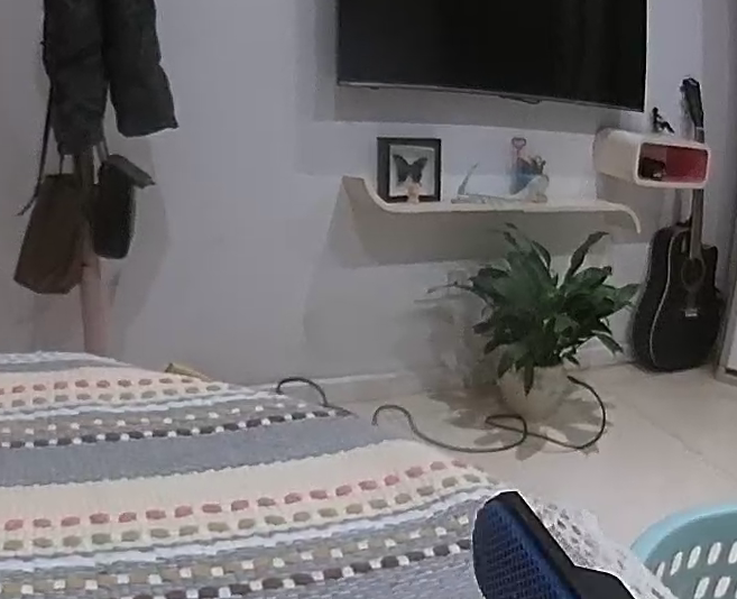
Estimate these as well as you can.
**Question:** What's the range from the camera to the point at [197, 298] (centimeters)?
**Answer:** approx. 177.2 centimeters

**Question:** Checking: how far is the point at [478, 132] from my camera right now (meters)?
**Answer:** approx. 1.951 meters

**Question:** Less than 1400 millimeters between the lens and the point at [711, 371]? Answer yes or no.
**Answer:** no

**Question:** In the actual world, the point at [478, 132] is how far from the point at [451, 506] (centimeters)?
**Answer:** approx. 175.3 centimeters

